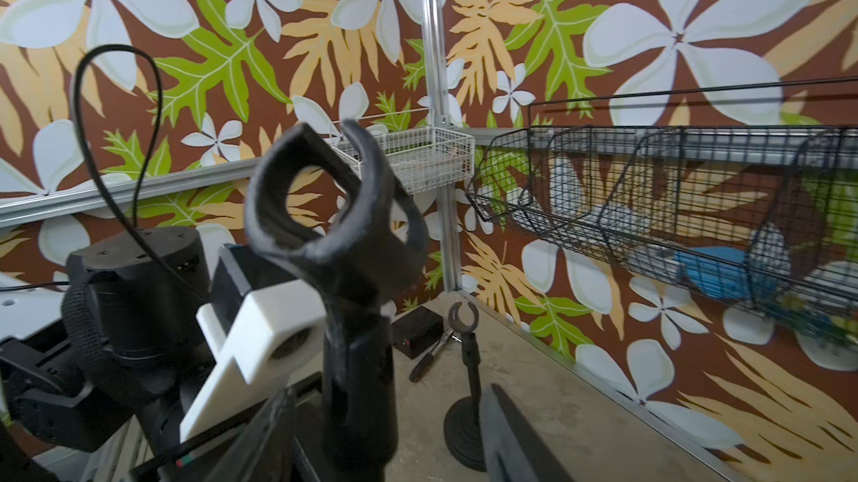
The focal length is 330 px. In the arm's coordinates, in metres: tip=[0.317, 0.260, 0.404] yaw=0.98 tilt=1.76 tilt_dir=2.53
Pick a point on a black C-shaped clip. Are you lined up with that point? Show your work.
Black C-shaped clip: pixel (354, 248)
Where the gripper would land, going straight down: (387, 405)
Offset right in the picture: about -0.001 m
Offset up in the picture: about -0.014 m, ignoring height (the point only appears above the landing spot because of the viewpoint)
Picture right, in the arm's axes = (cos(yaw), sin(yaw)) = (cos(0.98), sin(0.98)) = (0.557, 0.830)
Picture up, in the arm's axes = (-sin(yaw), cos(yaw)) = (-0.830, 0.557)
Move = offset right * picture right + offset up * picture up = -0.001 * (0.557, 0.830) + (-0.014) * (-0.830, 0.557) = (0.011, -0.009) m
Goal = tip + move = (0.317, 0.260) + (0.011, -0.009) = (0.328, 0.251) m
Distance to move = sqrt(0.011^2 + (-0.009)^2) = 0.014 m
Lined up (within 0.02 m)? 0.014 < 0.02, so yes
